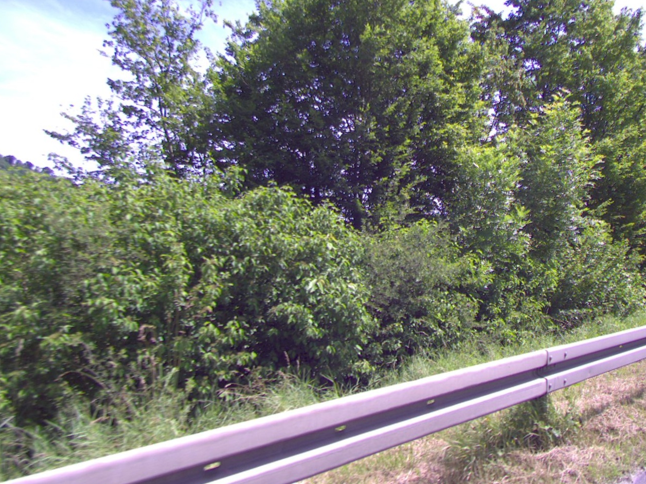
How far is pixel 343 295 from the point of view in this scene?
546cm

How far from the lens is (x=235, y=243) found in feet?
17.0

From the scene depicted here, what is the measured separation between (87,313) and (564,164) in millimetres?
9287

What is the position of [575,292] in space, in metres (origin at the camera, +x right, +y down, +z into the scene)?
(4.48, 0.86, 8.83)

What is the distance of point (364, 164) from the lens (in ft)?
27.6

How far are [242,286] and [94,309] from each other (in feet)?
7.02

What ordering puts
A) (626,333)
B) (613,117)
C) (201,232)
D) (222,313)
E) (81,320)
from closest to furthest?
1. (81,320)
2. (201,232)
3. (222,313)
4. (626,333)
5. (613,117)

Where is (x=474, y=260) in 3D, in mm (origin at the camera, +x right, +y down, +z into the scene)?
(2635, 314, 8727)

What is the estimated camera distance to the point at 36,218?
4469 millimetres

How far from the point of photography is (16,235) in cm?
465

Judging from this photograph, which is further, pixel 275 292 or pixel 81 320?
pixel 275 292

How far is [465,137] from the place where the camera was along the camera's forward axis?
10.1 m

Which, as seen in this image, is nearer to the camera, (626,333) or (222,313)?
(222,313)

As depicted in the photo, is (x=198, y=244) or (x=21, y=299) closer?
(x=21, y=299)

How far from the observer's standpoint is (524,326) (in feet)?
27.2

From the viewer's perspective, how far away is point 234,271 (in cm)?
557

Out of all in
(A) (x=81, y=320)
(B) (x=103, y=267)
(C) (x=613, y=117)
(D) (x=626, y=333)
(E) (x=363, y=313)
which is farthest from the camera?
(C) (x=613, y=117)

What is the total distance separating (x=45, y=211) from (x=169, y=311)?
4.41 ft

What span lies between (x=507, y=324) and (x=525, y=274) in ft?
5.26

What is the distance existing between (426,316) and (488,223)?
2140 millimetres

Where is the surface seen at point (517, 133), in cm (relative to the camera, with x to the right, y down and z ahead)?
(393, -210, 1008)

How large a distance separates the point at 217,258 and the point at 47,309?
1.48m

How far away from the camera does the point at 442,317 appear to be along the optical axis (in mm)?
7191
